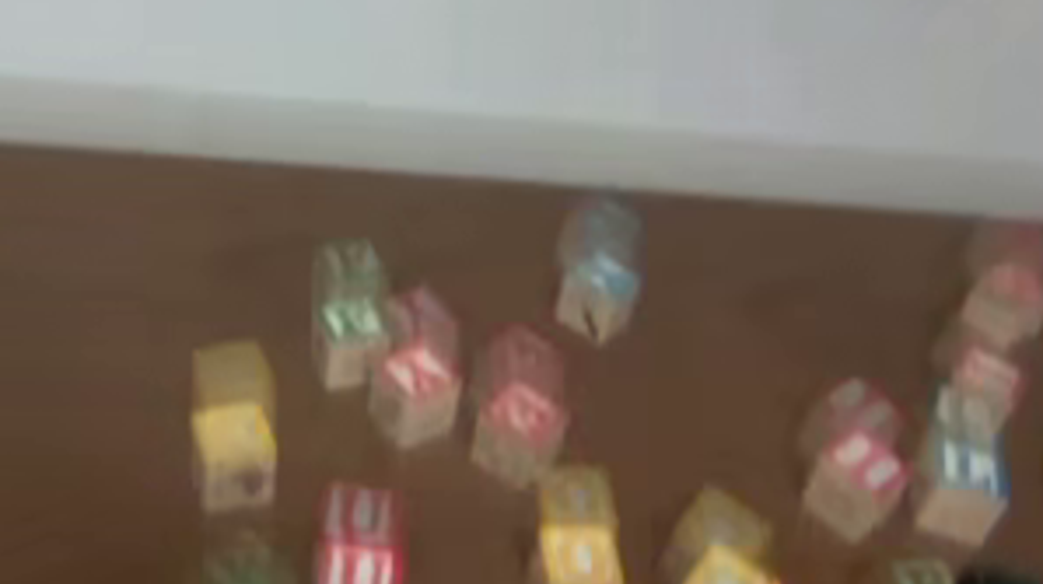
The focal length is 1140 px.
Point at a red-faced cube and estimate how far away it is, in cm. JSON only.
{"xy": [852, 491], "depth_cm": 48.5}
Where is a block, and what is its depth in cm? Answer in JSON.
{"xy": [519, 375], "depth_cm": 50.4}
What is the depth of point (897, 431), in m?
0.547
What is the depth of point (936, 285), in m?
0.655
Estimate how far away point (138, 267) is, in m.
0.586
